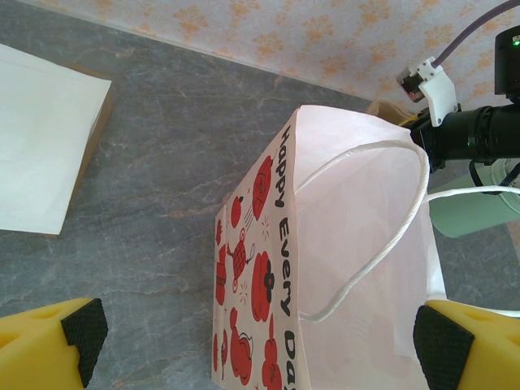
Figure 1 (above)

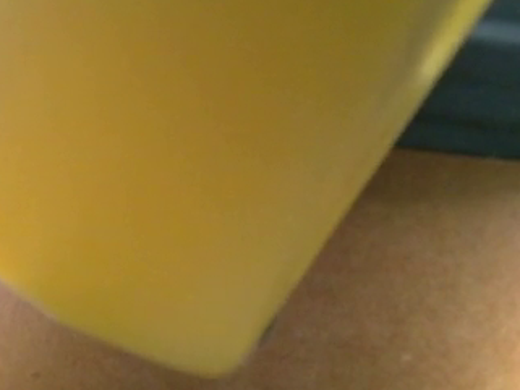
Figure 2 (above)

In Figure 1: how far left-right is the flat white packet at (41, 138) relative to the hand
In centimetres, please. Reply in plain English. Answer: Close to 24.9 centimetres to the left.
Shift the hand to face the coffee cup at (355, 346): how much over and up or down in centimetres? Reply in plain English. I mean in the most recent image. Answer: Slide 1.0 centimetres to the right and 3.6 centimetres up.
